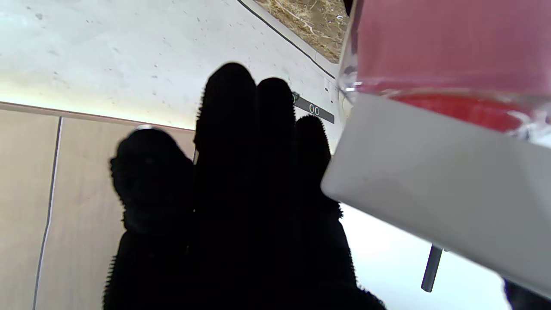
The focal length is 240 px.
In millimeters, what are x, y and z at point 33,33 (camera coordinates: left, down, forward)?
(293, -151, 287)

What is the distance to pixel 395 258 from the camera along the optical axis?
0.999 m

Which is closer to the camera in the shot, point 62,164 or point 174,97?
point 62,164

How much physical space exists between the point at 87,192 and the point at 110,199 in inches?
1.44

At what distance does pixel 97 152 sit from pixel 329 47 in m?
0.713

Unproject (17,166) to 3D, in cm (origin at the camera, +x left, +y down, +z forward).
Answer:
(31.3, 1.6, 28.8)

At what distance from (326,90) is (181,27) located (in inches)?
22.41

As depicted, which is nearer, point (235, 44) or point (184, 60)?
point (184, 60)

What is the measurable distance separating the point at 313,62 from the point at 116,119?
638mm

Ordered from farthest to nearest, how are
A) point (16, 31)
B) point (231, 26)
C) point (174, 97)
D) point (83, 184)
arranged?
point (231, 26), point (174, 97), point (83, 184), point (16, 31)

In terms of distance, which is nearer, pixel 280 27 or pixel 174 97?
pixel 174 97

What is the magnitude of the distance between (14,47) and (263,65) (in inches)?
17.65

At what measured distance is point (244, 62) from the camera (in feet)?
1.808

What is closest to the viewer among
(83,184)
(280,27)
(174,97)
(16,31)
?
(16,31)

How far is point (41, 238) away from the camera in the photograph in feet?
1.037

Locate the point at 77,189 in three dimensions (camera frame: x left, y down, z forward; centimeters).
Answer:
(28.0, 5.2, 34.3)

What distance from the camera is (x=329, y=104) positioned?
88.0 centimetres

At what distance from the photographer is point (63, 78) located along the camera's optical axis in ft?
1.025

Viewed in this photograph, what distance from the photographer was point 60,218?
33.1cm

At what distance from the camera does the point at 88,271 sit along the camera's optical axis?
36.7cm

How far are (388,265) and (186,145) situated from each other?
99.9cm

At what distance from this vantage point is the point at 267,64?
1.994 feet

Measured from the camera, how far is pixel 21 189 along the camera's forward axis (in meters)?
0.295
